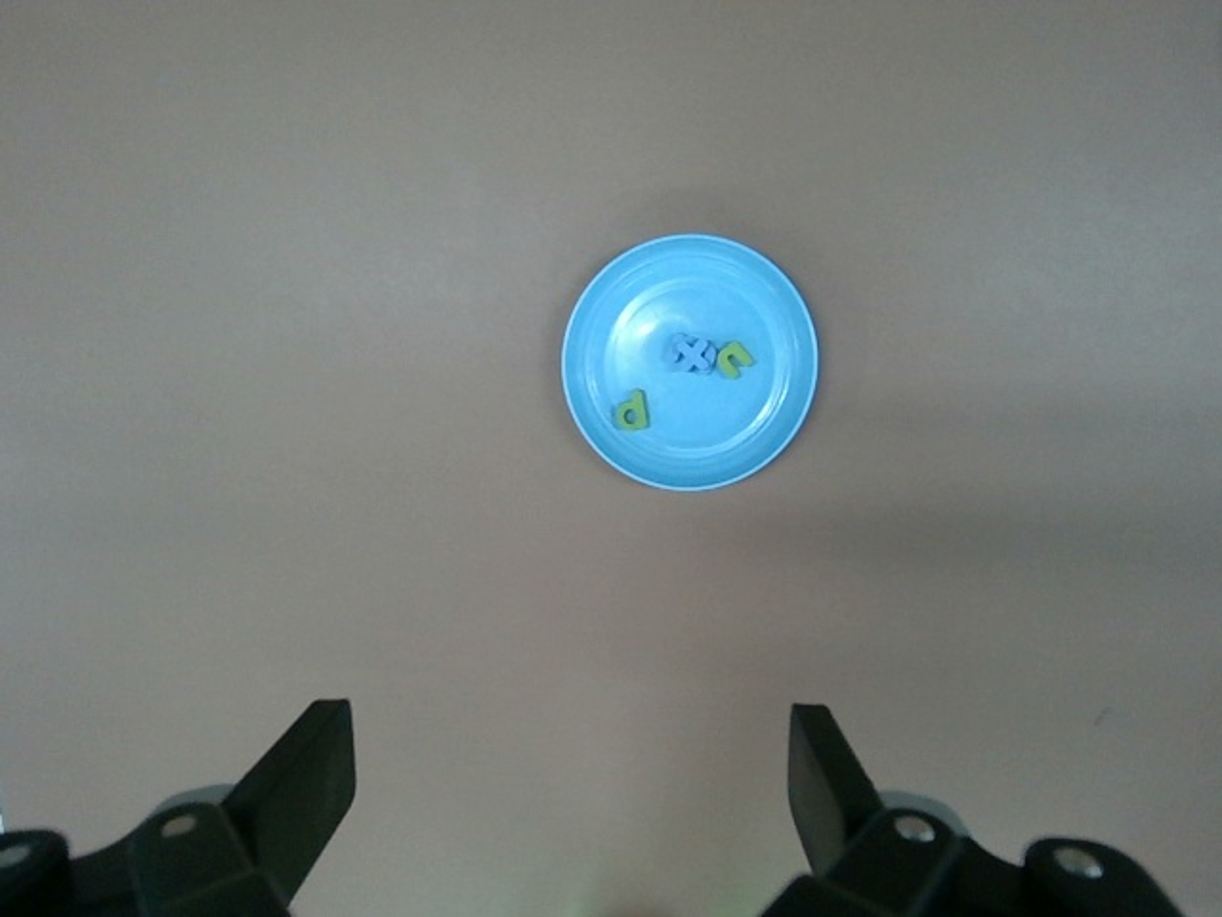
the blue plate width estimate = 200 mm
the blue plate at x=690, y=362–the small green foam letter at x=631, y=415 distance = 65 mm
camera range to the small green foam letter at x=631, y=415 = 608 mm
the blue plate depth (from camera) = 595 mm
